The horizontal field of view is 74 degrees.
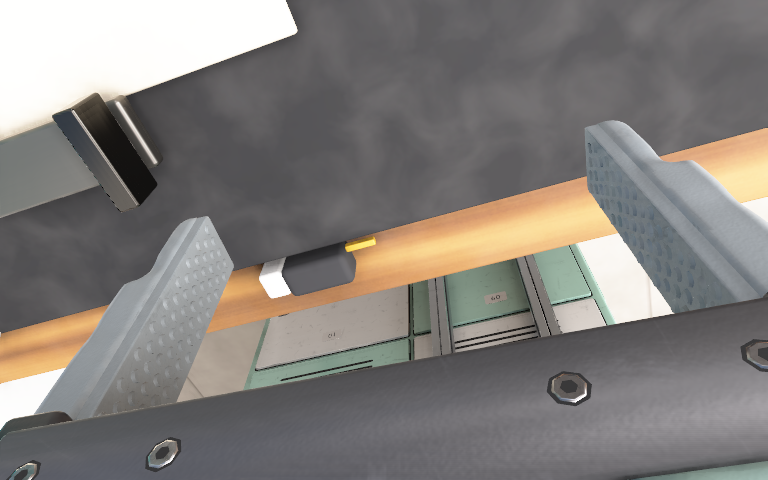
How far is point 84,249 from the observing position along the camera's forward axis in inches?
14.70

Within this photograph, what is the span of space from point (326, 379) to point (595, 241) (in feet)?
4.238

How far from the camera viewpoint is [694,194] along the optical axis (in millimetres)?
101

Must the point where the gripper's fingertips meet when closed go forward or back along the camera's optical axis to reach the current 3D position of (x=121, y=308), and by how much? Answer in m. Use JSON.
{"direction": "back", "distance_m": 0.031}

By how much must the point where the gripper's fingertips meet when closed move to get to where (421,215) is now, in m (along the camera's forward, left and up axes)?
(0.196, -0.023, 0.005)

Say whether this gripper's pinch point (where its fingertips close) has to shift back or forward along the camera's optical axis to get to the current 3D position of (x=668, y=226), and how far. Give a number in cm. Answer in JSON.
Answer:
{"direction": "back", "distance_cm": 5.5}

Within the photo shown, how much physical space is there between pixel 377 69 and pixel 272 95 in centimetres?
6.5

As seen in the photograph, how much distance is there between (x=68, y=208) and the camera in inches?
13.94

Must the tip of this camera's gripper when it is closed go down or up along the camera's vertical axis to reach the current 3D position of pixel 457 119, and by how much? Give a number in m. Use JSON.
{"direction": "up", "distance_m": 0.062}

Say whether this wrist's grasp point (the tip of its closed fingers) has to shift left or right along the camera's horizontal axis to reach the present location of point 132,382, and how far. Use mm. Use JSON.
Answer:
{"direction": "left", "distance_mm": 56}

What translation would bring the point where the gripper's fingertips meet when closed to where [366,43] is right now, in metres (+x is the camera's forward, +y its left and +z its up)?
(0.134, 0.013, 0.099)

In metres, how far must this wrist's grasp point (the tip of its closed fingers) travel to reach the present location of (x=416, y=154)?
0.177

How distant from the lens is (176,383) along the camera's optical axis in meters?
0.121

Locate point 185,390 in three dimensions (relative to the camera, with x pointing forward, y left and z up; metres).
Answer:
(1.609, 0.626, -0.474)

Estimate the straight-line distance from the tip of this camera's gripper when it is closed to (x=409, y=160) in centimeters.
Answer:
17.8

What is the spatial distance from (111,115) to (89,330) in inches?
9.19

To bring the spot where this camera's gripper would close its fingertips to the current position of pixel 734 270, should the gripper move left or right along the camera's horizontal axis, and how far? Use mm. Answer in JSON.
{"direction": "right", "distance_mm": 54}

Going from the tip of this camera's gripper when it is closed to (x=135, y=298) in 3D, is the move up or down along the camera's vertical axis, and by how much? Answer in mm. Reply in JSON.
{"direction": "down", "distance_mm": 25}

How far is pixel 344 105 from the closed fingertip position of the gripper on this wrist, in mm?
172

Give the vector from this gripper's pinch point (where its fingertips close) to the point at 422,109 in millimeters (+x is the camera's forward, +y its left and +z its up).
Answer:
(154, -20, 67)
